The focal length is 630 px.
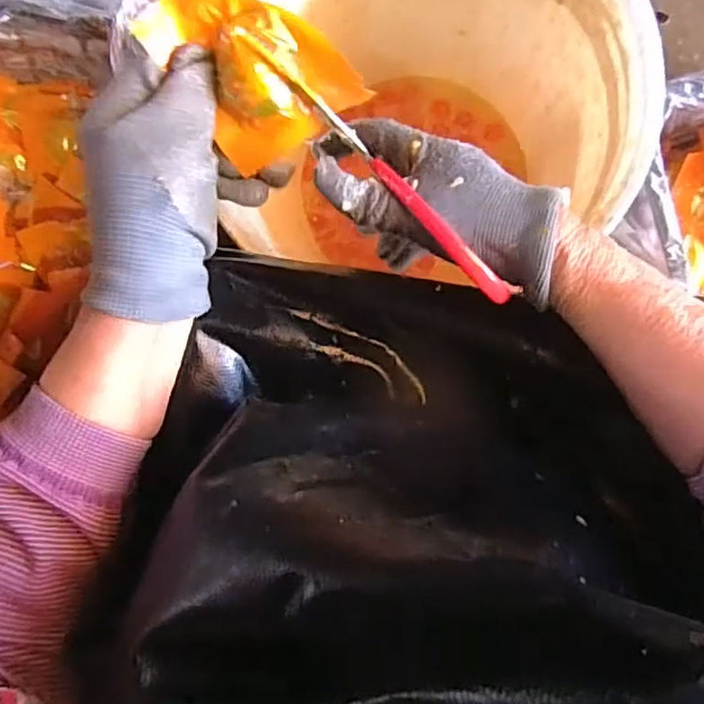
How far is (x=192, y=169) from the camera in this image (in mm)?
285

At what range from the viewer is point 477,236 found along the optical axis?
0.30 m

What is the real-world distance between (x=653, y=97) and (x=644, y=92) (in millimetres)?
10

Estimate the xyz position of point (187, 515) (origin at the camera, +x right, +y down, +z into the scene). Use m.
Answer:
(-0.066, 0.063, 0.262)

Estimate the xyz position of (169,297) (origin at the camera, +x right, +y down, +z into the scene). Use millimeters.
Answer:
(-86, -27, 295)

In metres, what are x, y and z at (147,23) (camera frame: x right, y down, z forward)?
(-0.102, -0.164, 0.292)

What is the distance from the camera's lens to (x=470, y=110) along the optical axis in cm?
73.9

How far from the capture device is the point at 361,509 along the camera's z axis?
0.25 m

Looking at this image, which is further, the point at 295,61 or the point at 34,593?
the point at 295,61

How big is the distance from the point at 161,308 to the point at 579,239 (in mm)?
199

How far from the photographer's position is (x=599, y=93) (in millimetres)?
467

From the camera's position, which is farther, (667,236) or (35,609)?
(667,236)

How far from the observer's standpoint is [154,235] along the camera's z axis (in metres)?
0.28

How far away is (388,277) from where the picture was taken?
36.7cm

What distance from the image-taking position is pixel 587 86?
483 mm

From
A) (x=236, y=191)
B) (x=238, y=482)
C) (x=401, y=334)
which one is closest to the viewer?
(x=238, y=482)

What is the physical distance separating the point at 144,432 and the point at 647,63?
14.45 inches

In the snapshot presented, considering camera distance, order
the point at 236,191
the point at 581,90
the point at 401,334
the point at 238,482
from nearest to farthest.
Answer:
the point at 238,482, the point at 236,191, the point at 401,334, the point at 581,90

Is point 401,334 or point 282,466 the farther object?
point 401,334

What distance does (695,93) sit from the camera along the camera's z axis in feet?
1.65

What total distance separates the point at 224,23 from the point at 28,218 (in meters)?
0.28

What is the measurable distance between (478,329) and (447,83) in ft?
1.57

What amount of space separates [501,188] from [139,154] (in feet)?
0.57
